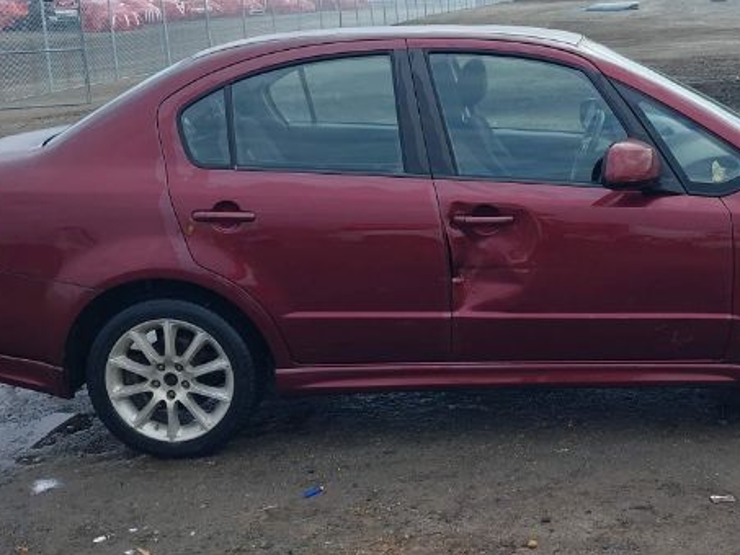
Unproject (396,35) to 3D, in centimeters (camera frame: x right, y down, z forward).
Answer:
(11, -103, 501)

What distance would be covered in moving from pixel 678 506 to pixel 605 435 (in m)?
0.74

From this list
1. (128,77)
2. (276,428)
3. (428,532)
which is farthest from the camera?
(128,77)

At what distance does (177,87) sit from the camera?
197 inches

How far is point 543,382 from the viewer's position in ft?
15.8

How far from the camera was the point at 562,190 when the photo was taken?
4682 millimetres

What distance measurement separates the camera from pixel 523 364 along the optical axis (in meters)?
4.83

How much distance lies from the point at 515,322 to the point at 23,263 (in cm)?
200

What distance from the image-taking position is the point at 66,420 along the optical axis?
5738mm

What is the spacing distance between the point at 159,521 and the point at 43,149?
167cm

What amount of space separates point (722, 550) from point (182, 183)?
2.49m

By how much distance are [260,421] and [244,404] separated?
52 cm

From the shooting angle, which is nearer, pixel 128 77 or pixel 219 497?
pixel 219 497

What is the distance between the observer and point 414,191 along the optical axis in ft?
15.5

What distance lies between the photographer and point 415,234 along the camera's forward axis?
15.5 feet

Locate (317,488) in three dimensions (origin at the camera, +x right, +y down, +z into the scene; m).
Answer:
(-0.20, 0.81, 4.69)

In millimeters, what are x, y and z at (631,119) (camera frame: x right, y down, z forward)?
(1071, -645, 4780)

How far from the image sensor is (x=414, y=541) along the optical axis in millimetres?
4194

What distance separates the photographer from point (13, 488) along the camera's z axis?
16.3ft

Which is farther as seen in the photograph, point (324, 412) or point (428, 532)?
point (324, 412)

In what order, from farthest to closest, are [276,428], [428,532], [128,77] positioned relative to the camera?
1. [128,77]
2. [276,428]
3. [428,532]

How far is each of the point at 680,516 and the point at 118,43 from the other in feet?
71.0
